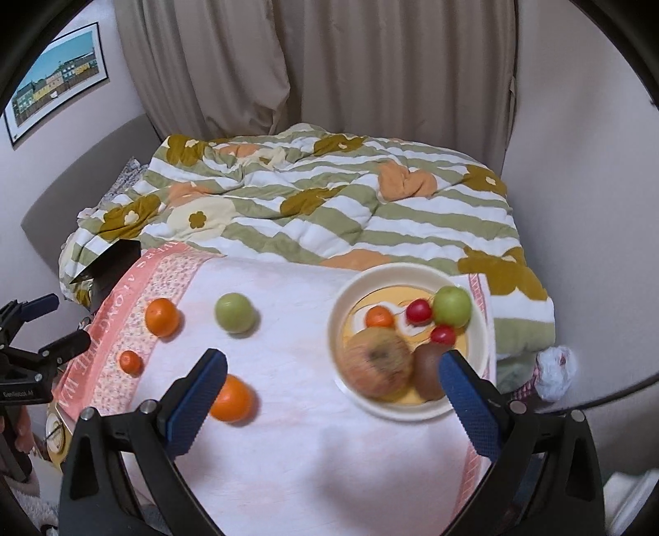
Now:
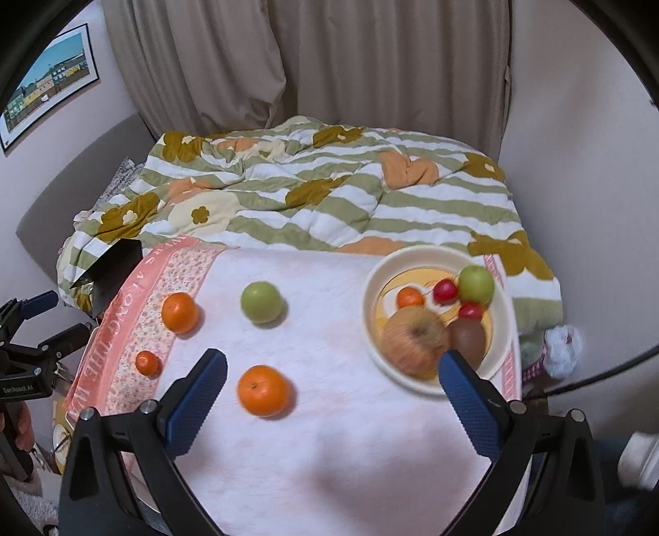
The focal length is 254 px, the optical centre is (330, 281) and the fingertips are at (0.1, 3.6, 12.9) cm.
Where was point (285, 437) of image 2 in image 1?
[246, 443]
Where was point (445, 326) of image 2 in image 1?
[411, 349]
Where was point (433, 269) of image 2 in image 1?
[411, 288]
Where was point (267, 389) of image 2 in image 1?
[231, 397]
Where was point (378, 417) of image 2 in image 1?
[336, 434]
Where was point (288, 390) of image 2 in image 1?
[251, 400]
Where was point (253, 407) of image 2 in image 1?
[216, 412]
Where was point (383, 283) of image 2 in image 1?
[355, 300]
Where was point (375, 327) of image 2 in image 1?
[341, 345]
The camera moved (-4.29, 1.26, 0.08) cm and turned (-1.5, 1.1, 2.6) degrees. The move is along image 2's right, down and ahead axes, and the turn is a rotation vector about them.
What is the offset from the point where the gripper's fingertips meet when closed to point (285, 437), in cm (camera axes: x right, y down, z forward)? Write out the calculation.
In image 1: (246, 443)
Lens distortion: too large to triangulate
Depth by eye ≈ 23.8 cm
Right of the camera ≈ -4.9 cm
Down from the camera ≈ 17.2 cm
Offset = (right, down, depth) − fingertips = (-4.9, 17.2, 23.8) − (0.1, 3.6, 12.9) = (-5.0, 13.6, 10.9) cm
Between the fingers? no
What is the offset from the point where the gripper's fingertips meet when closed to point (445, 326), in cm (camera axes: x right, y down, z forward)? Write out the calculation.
In image 1: (411, 349)
Lens distortion: too large to triangulate
Depth by eye ≈ 24.2 cm
Right of the camera ≈ 12.0 cm
Down from the camera ≈ 4.7 cm
Offset = (right, down, depth) − fingertips = (12.0, 4.7, 24.2) − (0.1, 3.6, 12.9) = (11.9, 1.1, 11.3) cm
Between the fingers? no
